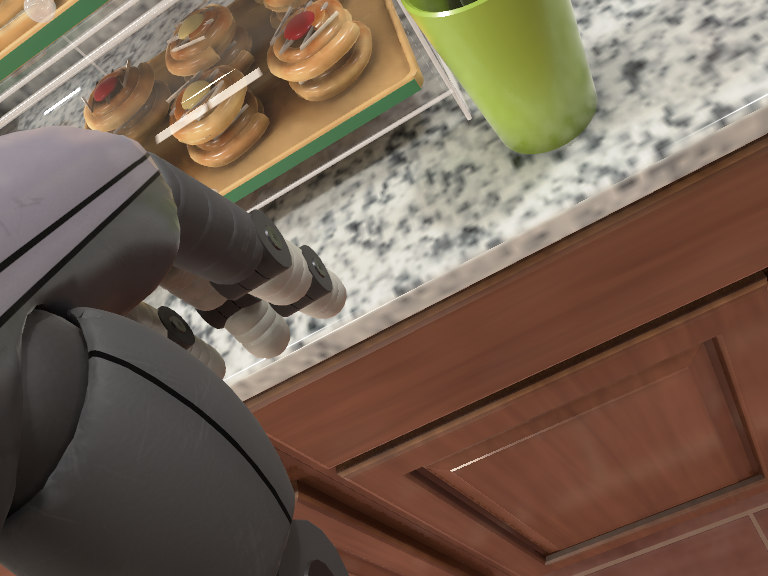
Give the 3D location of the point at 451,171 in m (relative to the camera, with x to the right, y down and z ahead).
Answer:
(0.050, -0.085, 0.527)

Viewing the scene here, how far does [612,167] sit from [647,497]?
64.3 cm

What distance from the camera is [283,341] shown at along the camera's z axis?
0.206 metres

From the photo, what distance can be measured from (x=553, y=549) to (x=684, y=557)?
258mm

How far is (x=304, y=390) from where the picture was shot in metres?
0.595

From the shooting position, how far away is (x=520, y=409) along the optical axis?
2.281ft

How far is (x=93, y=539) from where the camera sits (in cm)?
7.2

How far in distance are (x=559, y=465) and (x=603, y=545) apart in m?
0.337

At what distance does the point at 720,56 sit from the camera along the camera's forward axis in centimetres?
45.8

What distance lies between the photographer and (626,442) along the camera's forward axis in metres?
0.805

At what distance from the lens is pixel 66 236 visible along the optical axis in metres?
0.084

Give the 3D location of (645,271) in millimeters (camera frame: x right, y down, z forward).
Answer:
(205, -13, 563)

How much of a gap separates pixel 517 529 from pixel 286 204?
1.960 feet

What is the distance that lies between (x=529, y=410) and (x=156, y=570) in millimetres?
652

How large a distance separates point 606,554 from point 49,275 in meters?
1.286

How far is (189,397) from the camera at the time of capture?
79 millimetres

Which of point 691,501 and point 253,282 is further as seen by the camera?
point 691,501

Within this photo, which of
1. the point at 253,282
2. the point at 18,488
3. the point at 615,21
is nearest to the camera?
the point at 18,488

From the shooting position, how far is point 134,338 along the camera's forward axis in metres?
0.079

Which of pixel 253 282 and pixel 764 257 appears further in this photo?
pixel 764 257

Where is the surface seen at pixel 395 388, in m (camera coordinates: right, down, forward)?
(0.010, 0.087, 0.621)

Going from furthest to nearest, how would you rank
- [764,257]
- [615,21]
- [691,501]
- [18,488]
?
[691,501] → [764,257] → [615,21] → [18,488]
